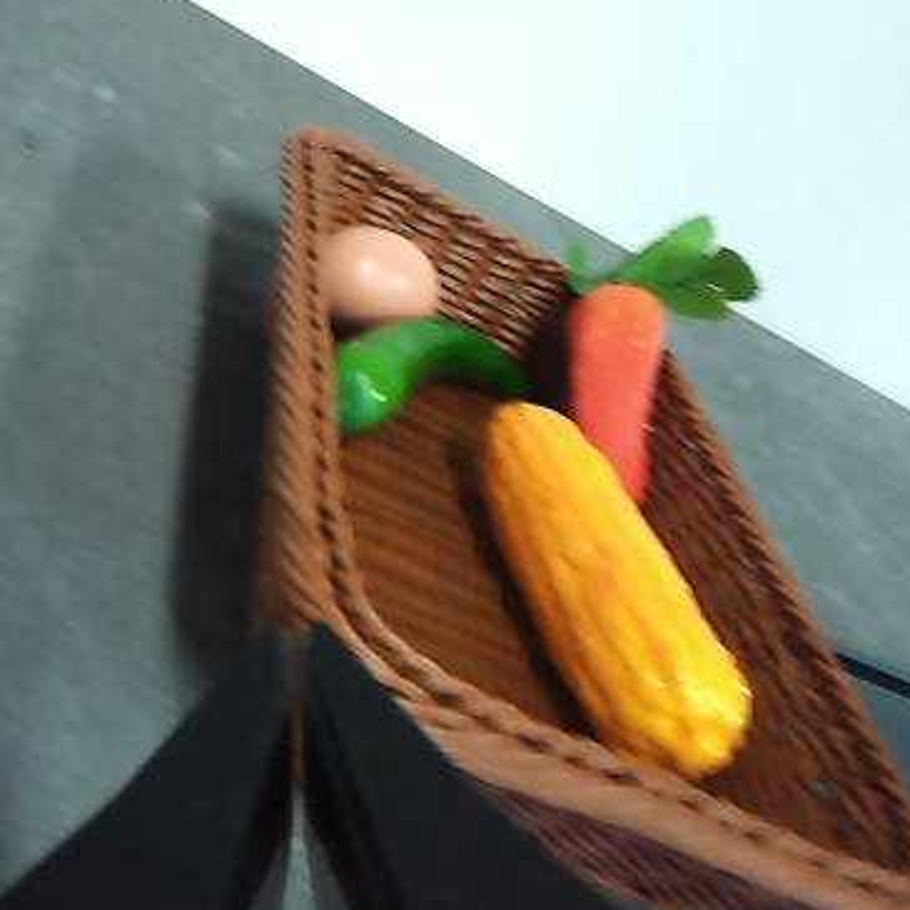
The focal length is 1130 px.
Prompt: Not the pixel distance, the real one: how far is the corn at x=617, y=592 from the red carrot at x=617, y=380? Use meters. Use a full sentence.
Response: A straight line from the corn at x=617, y=592 to the red carrot at x=617, y=380 would be 0.126 m long.

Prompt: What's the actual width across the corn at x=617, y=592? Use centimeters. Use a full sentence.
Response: In reality, the corn at x=617, y=592 is 4.3 cm wide.

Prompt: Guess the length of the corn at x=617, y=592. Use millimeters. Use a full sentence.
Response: End to end, the corn at x=617, y=592 spans about 133 mm.

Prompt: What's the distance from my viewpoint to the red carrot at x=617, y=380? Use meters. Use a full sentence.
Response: In this image, the depth of the red carrot at x=617, y=380 is roughly 0.437 m.

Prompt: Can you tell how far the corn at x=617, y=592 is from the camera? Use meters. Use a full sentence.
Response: From the lens, the corn at x=617, y=592 is about 0.332 m away.

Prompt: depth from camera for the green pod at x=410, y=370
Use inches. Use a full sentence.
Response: Seen from the camera, the green pod at x=410, y=370 lies at a depth of 15.5 in.

